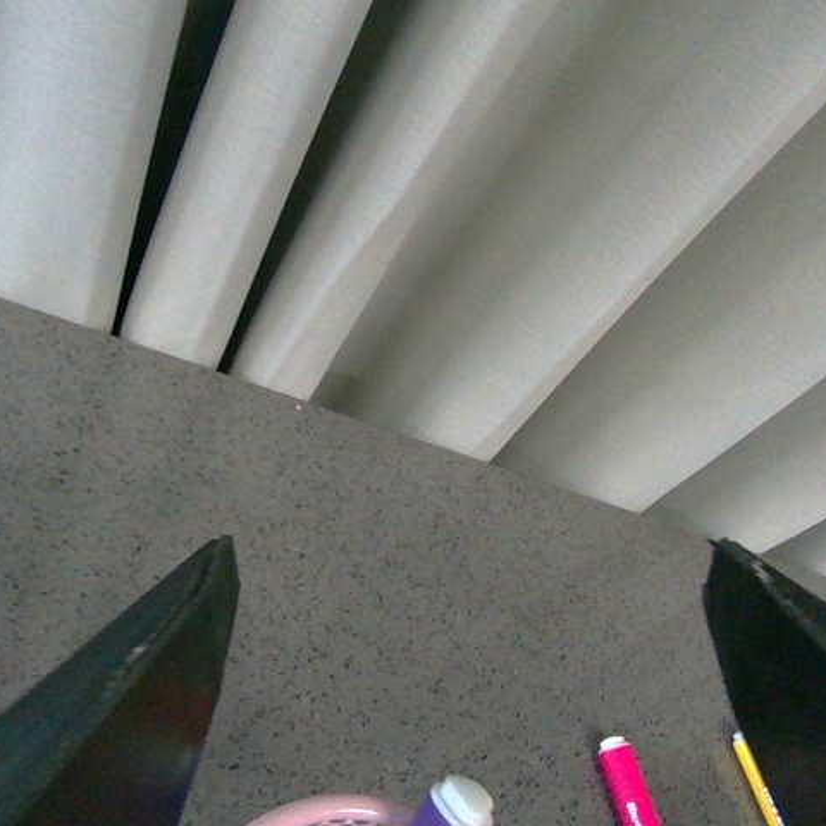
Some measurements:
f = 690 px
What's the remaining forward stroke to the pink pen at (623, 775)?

about 11.2 centimeters

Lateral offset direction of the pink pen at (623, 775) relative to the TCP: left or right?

right

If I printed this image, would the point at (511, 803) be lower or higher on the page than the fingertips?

lower

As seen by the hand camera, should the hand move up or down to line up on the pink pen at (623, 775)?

down

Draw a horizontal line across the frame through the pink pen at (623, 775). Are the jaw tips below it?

no

